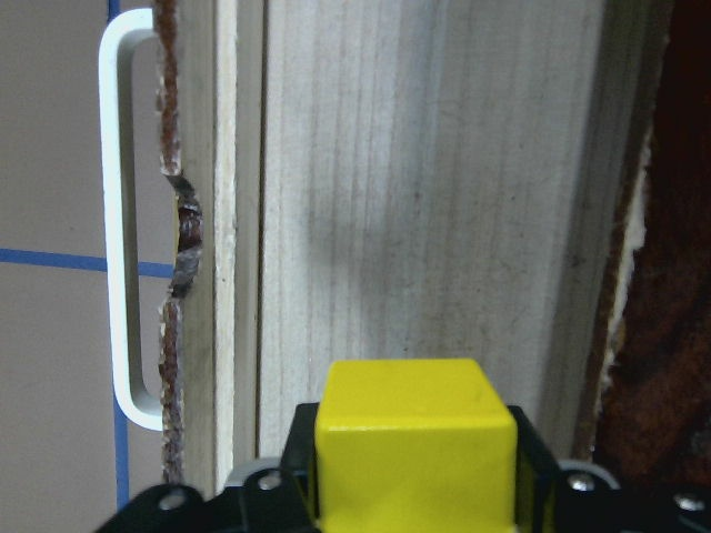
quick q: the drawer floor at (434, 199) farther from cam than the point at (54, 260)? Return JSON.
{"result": false}
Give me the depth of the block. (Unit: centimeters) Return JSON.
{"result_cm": 13.0}
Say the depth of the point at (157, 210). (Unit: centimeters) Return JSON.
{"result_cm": 36.3}
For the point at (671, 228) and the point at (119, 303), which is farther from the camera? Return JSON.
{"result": "point at (119, 303)"}
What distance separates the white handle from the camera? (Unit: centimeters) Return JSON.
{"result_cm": 20.7}
